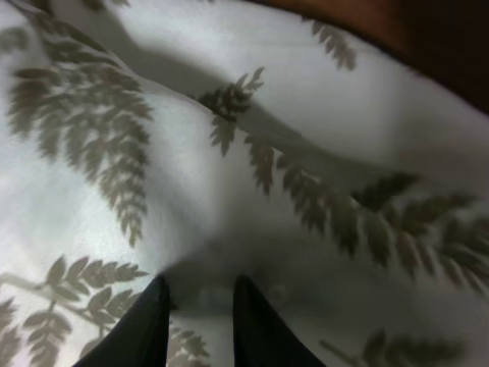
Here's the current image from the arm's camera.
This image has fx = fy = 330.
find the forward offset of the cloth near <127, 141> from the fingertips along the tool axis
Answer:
It's 20 mm.
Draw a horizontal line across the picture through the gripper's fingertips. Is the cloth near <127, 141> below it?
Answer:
No.
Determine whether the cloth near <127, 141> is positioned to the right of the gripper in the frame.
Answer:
No
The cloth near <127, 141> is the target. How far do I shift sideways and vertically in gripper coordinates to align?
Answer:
It's 21 mm to the left and 42 mm up in the gripper's frame.
